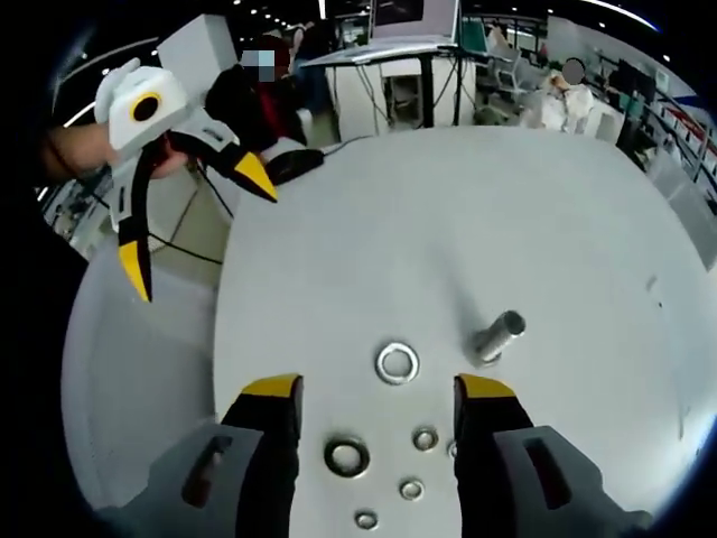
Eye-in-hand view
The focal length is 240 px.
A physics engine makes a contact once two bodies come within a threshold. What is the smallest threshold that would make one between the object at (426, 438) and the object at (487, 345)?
6.0 centimeters

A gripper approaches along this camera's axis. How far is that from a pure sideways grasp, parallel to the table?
55°

